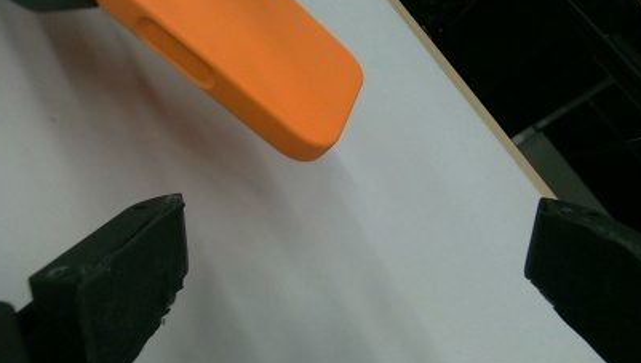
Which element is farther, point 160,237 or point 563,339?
point 563,339

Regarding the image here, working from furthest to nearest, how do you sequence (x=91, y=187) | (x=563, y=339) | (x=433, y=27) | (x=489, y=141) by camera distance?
(x=433, y=27) > (x=489, y=141) > (x=563, y=339) > (x=91, y=187)

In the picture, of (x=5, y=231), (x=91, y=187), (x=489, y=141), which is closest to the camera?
(x=5, y=231)

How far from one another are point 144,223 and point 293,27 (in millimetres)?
93

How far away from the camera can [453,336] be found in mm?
191

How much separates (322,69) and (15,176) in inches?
4.62

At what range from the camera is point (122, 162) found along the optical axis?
14.7 cm

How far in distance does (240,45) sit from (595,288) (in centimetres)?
11.2

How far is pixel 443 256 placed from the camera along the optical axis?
22.2cm

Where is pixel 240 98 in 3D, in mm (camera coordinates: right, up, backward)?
(-24, 25, -105)

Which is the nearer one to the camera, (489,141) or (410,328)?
(410,328)

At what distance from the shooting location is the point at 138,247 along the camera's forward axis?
0.06 m

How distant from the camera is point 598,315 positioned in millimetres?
70

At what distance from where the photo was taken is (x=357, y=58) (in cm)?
30.2

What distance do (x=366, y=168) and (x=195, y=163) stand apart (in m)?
0.11

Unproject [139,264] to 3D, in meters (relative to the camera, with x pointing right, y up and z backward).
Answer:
(-0.033, -0.015, -0.063)

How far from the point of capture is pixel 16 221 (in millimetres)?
118

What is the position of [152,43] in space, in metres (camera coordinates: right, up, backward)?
(-0.050, 0.041, -0.103)

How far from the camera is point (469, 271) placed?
22.8 centimetres

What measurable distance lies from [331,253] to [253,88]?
0.10m

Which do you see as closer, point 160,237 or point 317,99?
point 160,237

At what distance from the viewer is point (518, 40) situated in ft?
4.01

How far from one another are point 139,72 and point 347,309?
157 millimetres
